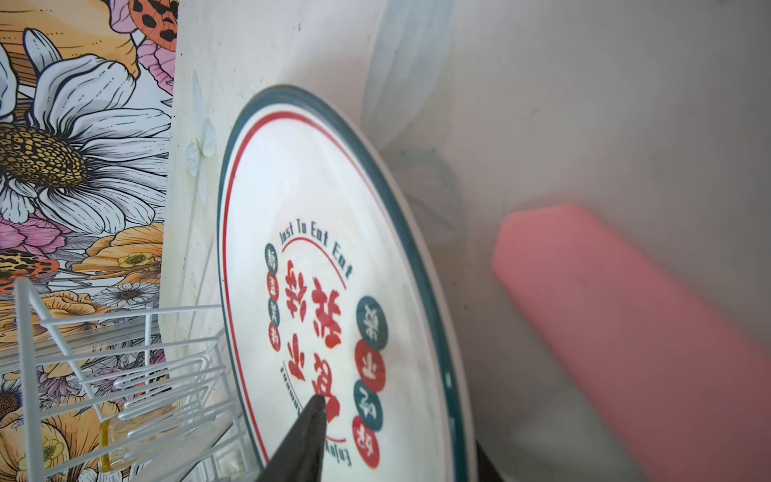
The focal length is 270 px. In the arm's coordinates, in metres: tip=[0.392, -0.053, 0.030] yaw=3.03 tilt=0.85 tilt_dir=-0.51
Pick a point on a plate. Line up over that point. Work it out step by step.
Plate: pixel (291, 187)
Spot straight below the gripper: (387, 400)
Gap right in the picture ~ -0.057 m
Gap up in the picture ~ 0.073 m
Picture right, in the arm's axes = (cos(yaw), sin(yaw)) = (cos(3.03), sin(3.03)) = (-0.994, 0.111)
Picture up, in the arm's axes = (-sin(yaw), cos(yaw)) = (-0.111, -0.994)
Move = gap right * picture right + gap up * picture up = -0.057 * (-0.994, 0.111) + 0.073 * (-0.111, -0.994) = (0.049, -0.079) m
Target = tip + move = (0.392, -0.053) + (0.049, -0.079) = (0.441, -0.132) m
Distance to move = sqrt(0.049**2 + (-0.079)**2) = 0.093 m
Already lined up (within 0.02 m)? 0.093 >= 0.02, so no
